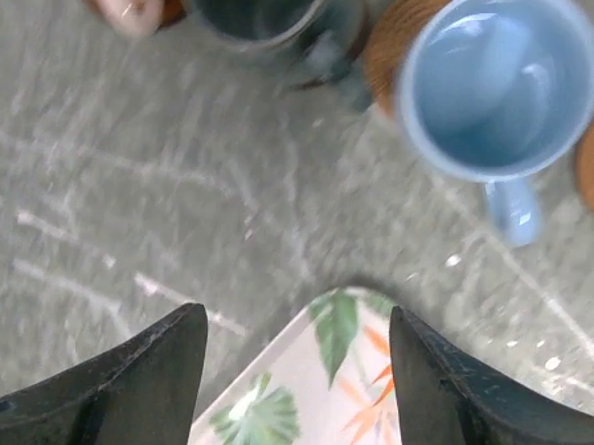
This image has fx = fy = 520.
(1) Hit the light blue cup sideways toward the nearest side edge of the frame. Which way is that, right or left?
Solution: Right.
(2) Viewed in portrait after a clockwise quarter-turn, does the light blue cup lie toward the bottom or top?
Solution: Bottom.
